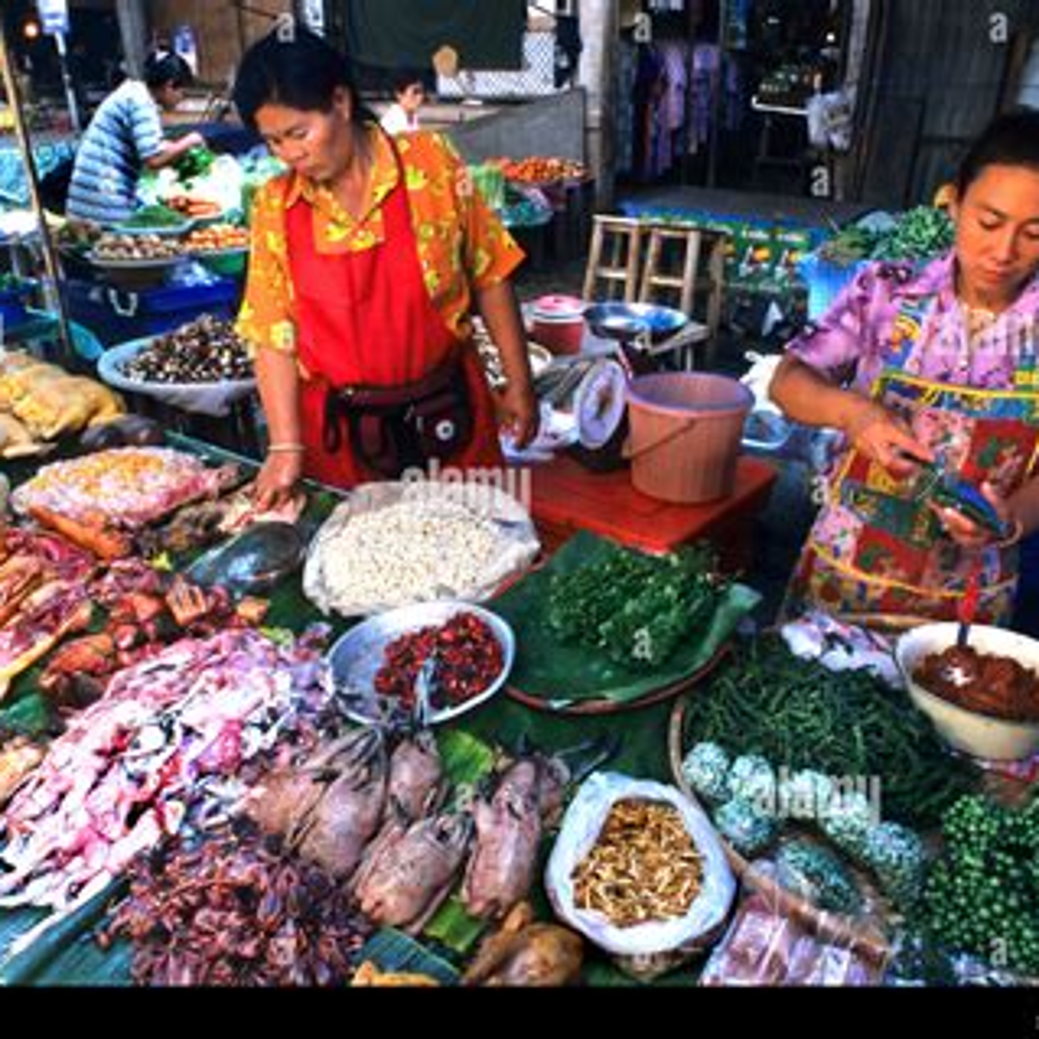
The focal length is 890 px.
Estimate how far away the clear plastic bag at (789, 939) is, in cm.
151.1
